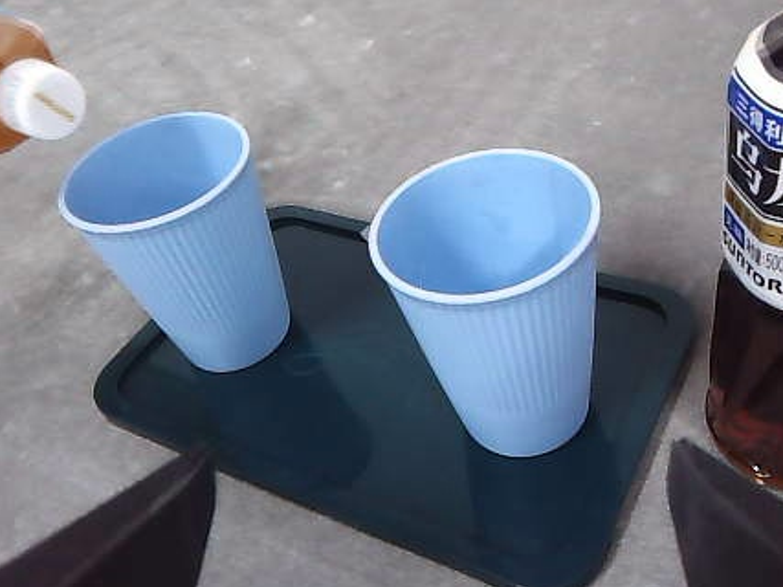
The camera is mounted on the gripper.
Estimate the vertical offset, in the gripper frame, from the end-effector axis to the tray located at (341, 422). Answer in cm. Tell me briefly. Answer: Shift 12.7 cm down.
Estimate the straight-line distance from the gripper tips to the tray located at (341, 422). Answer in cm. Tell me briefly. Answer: Roughly 25.9 cm.
